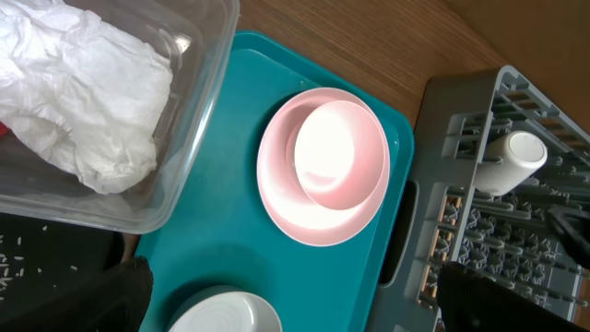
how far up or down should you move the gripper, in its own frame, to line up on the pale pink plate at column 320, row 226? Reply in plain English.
For the arm to point straight at the pale pink plate at column 320, row 226, its up/down shift in the end effector's frame is 6.3 in down.
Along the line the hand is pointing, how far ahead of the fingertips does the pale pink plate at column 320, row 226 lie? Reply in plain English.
Depth-wise, along the approach, the pale pink plate at column 320, row 226 lies in front of the fingers by 9.2 in.
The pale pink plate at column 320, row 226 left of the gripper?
No.
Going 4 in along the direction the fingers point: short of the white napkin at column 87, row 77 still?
Yes.
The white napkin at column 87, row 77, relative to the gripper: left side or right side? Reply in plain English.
In the photo, the white napkin at column 87, row 77 is found to the left of the gripper.
